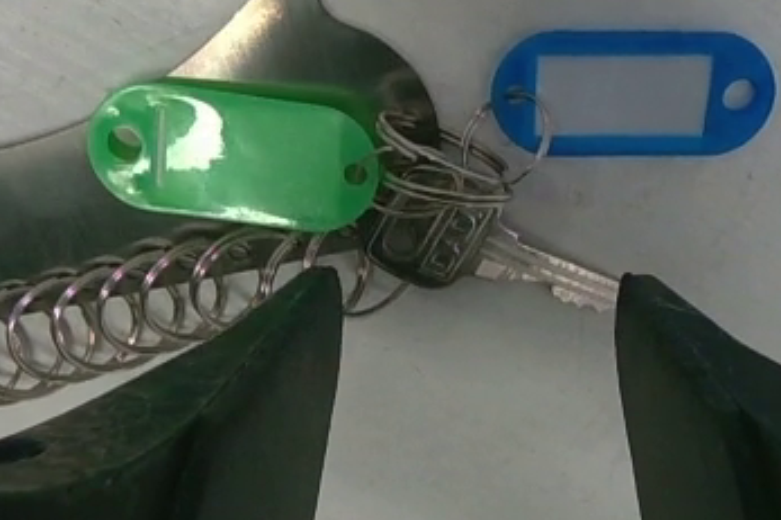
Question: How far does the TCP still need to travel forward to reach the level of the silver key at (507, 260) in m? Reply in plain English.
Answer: 0.015 meters from the fingertips.

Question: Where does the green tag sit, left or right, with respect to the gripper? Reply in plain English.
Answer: Left for the green tag.

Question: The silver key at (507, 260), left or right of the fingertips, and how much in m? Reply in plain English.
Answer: Close to 0.005 meters right.

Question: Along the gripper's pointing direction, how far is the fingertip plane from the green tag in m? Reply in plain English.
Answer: Still 0.015 meters.

